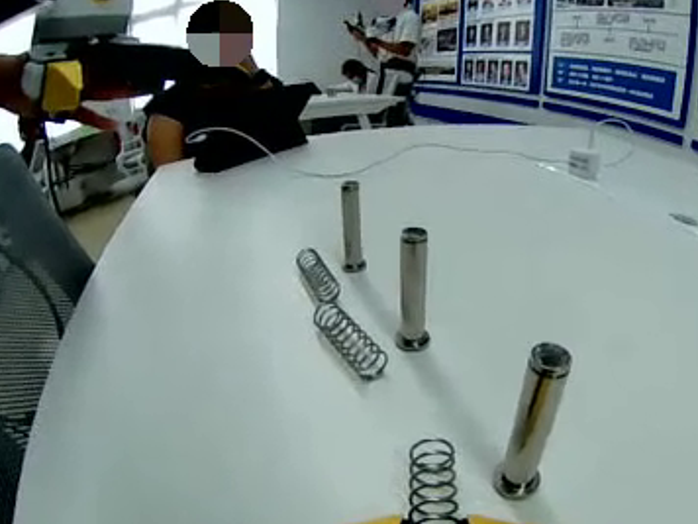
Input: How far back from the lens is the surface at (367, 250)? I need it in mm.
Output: That's 303 mm.
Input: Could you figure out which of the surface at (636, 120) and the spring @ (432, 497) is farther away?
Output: The surface at (636, 120), I'd say.
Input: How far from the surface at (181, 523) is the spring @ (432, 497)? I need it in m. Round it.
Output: Straight line: 0.09 m.
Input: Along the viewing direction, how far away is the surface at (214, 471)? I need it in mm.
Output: It's about 137 mm away.
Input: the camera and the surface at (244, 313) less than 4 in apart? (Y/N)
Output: N
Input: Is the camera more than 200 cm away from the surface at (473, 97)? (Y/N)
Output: Y
